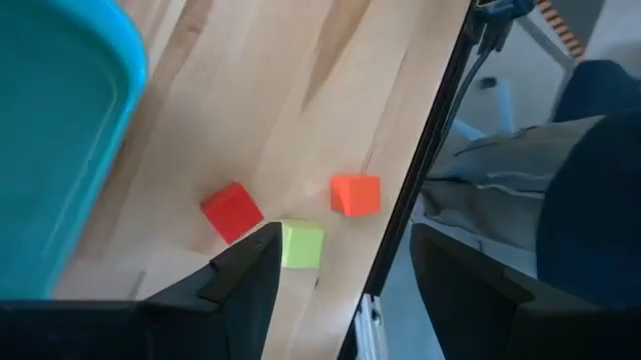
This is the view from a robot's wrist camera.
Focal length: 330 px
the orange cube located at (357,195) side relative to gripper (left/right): right
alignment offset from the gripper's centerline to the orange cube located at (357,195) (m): 0.017 to the right; 0.042 down
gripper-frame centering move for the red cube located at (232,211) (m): 0.071 to the left; 0.037 down
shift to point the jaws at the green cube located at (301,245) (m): 0.026 to the left; 0.069 down
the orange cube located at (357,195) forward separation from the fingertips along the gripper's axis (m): 0.143
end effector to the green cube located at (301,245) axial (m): 0.112
